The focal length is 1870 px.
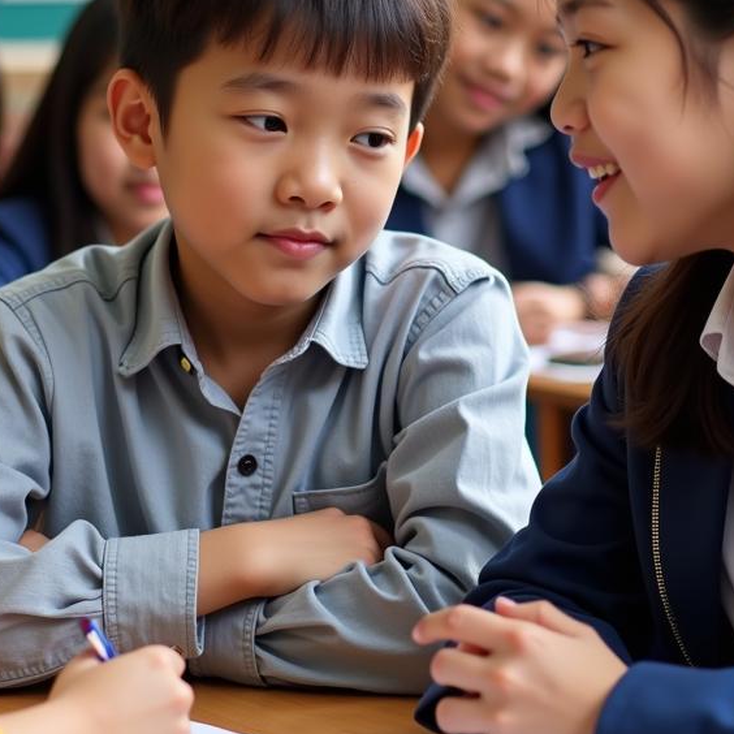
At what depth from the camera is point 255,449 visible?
1.42 metres

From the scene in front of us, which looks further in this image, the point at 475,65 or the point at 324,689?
the point at 475,65

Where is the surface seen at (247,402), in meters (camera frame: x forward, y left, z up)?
(1.42, 0.09, -0.03)

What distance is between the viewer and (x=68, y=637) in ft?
4.09

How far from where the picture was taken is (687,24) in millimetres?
1096

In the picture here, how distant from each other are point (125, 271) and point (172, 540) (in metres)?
0.28

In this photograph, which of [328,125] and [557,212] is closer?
[328,125]

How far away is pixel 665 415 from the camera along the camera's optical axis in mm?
1230

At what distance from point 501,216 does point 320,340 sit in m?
2.03

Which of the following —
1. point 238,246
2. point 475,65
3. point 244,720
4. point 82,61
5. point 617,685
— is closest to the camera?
point 617,685

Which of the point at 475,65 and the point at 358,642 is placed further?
the point at 475,65

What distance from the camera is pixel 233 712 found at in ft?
3.98

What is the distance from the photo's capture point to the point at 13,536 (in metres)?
1.34

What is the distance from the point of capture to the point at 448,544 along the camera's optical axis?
4.32 ft

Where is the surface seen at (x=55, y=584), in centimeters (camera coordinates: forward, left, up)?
(126, 21, -15)

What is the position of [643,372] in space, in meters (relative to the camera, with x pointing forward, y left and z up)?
(1.26, -0.18, 0.00)

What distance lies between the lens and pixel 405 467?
139cm

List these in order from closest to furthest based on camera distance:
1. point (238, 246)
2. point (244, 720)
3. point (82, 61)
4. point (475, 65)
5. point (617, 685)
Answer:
1. point (617, 685)
2. point (244, 720)
3. point (238, 246)
4. point (82, 61)
5. point (475, 65)

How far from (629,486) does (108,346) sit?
1.37ft

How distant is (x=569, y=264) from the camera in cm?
343

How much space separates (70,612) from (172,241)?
0.37 metres

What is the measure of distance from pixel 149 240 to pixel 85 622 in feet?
1.29

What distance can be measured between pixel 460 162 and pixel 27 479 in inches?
86.6
